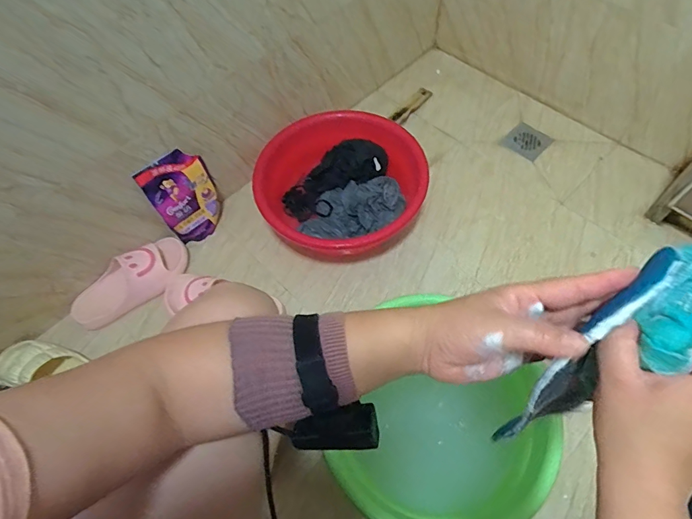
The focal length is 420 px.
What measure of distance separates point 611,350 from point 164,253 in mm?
863

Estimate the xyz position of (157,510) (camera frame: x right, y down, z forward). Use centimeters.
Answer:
(-16.6, 22.1, 36.7)

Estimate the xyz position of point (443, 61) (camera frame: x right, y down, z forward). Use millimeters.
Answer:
(283, -575, 1210)

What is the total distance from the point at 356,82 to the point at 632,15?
623mm

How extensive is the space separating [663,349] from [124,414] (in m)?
0.353

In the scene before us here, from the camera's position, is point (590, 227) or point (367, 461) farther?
point (590, 227)

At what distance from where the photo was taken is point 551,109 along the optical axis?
110.7cm

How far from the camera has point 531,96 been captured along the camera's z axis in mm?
1135

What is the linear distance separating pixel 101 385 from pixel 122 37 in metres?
0.621

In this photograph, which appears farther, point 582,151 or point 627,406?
point 582,151

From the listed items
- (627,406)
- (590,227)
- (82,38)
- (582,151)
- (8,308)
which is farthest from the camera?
(582,151)

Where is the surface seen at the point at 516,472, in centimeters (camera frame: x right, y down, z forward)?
(26.1, 32.7, 63.9)

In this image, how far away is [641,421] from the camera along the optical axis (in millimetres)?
259

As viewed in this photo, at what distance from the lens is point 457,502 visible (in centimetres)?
66.3

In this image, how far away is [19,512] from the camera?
201 mm

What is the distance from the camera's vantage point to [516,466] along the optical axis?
64.2cm

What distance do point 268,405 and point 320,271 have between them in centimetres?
61.4

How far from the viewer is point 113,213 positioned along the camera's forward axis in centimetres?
83.3

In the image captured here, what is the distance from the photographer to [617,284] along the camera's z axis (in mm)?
297

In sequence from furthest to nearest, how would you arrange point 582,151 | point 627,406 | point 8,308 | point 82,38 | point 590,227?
point 582,151 > point 590,227 > point 8,308 > point 82,38 > point 627,406

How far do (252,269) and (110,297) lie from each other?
0.301 meters

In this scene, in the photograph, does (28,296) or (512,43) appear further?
(512,43)

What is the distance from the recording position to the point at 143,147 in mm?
814
